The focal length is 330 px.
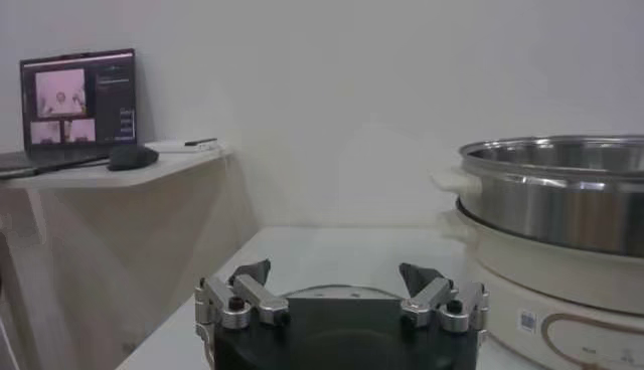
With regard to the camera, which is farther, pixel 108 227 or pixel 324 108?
pixel 108 227

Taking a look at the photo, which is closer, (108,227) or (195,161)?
(195,161)

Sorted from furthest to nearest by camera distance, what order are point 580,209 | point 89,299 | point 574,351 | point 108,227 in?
point 89,299 → point 108,227 → point 574,351 → point 580,209

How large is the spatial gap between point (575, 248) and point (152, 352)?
1.680 ft

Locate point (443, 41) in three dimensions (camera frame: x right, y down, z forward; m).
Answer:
(0.245, -0.296, 0.673)

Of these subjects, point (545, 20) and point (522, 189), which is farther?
point (545, 20)

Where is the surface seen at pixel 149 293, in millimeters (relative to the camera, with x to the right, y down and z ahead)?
(-523, 320, 986)

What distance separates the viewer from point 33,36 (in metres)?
0.871

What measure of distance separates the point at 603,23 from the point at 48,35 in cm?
126.4

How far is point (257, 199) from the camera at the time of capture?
844 millimetres

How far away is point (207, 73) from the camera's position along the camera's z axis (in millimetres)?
797

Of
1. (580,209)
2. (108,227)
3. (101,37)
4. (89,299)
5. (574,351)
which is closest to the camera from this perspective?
(580,209)

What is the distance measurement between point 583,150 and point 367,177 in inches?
15.87

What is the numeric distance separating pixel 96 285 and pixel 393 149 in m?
0.993

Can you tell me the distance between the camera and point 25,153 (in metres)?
0.831

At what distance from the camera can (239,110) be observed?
800 millimetres

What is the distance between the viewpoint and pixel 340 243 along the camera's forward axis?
70.7 centimetres

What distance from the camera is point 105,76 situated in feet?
2.732

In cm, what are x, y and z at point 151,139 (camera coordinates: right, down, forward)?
(-45.4, -12.5, 86.9)

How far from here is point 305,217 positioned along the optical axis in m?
0.824

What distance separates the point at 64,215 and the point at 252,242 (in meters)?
0.652

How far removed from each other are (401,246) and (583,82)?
47.0cm

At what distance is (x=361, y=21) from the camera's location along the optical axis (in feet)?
2.289
